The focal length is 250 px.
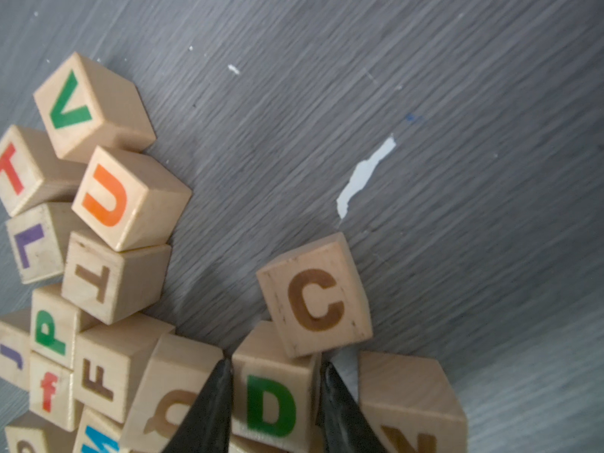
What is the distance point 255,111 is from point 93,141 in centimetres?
6.8

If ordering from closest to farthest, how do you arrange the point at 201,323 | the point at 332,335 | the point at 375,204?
the point at 332,335 → the point at 375,204 → the point at 201,323

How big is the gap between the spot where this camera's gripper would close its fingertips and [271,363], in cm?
1.4

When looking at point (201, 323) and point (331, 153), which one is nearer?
point (331, 153)

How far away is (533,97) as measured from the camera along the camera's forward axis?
0.087 m

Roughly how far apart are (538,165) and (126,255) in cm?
15.1

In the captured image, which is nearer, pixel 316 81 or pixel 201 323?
pixel 316 81

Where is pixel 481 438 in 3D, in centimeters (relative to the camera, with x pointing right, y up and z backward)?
(6.8, -7.5, -10.0)

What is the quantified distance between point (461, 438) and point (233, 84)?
5.52 inches

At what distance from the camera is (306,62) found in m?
0.101

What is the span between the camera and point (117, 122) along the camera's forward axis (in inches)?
3.94

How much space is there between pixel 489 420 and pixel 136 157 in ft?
0.564

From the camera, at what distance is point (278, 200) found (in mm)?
109

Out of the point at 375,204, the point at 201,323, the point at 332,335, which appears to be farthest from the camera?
the point at 201,323

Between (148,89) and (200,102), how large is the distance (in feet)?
0.098

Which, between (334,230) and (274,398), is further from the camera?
(334,230)

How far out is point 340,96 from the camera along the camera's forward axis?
3.92 inches

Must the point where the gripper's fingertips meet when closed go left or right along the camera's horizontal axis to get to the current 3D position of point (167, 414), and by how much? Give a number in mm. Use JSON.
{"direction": "left", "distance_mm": 47}

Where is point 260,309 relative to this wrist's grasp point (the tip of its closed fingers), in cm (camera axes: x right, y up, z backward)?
(-1.5, 1.5, -2.1)

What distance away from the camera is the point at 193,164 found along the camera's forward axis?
11.7cm

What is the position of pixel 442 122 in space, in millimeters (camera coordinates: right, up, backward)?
(49, 34, -93)

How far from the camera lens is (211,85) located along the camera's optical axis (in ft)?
0.364

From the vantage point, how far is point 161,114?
0.118 metres

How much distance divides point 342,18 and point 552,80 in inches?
2.81

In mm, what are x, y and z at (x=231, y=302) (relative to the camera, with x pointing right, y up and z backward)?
(-34, -34, -119)

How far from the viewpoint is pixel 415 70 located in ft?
0.306

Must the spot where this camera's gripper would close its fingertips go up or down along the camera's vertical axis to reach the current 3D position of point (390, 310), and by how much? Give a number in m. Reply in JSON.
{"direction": "up", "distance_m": 0.020}
